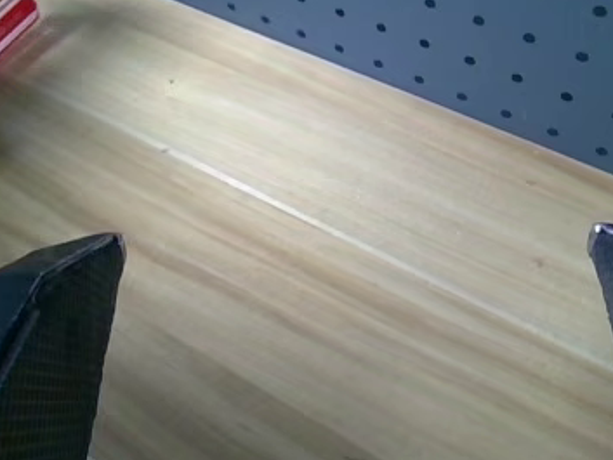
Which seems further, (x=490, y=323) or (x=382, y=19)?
(x=382, y=19)

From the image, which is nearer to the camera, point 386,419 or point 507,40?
point 386,419

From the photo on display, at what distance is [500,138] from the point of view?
1.121 ft

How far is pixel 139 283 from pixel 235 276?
43 millimetres

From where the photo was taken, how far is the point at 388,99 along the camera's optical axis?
0.359m

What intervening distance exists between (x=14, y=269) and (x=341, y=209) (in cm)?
24.6

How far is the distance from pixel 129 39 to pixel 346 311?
216 mm

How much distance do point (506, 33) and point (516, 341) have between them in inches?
5.63

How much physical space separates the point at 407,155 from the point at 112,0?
0.714 feet

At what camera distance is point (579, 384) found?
26.8 centimetres

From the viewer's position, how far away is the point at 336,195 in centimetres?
32.3

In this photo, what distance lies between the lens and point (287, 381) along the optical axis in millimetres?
273

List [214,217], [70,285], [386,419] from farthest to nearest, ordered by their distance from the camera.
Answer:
[214,217], [386,419], [70,285]

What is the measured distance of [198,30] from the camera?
39.7 centimetres

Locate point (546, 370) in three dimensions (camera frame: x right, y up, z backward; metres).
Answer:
(0.094, -0.055, -0.272)

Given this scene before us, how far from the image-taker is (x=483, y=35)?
32.6 cm

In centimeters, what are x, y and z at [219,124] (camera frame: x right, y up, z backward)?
(-4.5, 5.5, -35.2)

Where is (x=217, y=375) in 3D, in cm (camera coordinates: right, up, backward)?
(-3.6, -5.8, -27.6)

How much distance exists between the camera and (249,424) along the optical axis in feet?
0.865

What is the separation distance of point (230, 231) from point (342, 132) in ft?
0.261

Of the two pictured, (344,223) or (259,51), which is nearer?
(344,223)

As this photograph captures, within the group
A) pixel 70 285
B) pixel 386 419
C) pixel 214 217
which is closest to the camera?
pixel 70 285

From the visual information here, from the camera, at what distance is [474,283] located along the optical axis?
294 millimetres
